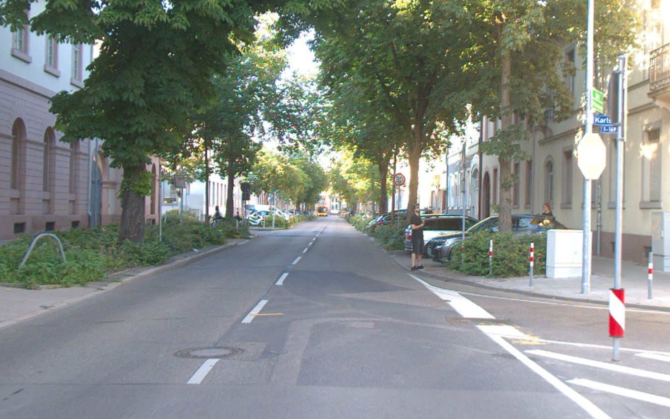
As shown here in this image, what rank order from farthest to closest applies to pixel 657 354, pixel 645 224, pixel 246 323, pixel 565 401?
pixel 645 224 → pixel 246 323 → pixel 657 354 → pixel 565 401

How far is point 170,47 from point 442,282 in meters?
8.91

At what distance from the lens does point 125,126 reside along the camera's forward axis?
2143cm

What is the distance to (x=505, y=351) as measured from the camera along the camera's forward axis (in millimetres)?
9243

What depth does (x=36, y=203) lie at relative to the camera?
30.5 m

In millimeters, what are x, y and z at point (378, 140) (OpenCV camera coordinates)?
(2305, -3483, 42297)

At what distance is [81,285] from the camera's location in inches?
633

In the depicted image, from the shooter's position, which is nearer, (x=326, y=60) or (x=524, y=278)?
(x=524, y=278)

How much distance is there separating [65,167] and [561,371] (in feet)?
95.6

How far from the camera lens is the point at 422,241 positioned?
23007 millimetres

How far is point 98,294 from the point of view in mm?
15337

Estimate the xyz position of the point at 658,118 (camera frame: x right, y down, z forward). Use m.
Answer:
(8.78, -2.35, 21.35)

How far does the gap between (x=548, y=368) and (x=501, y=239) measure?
12.1m

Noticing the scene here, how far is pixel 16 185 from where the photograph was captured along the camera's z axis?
2940cm

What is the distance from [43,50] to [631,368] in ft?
91.0

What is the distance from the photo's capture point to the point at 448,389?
6.97m

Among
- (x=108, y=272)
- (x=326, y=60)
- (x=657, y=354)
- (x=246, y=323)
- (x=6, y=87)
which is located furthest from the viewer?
(x=326, y=60)

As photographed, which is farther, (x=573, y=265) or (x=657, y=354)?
(x=573, y=265)

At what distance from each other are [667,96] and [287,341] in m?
14.1

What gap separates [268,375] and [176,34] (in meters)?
15.1

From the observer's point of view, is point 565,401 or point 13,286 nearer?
point 565,401

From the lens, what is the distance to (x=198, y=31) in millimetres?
20736

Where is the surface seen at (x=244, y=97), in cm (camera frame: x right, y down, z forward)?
(-451, -534, 3990)
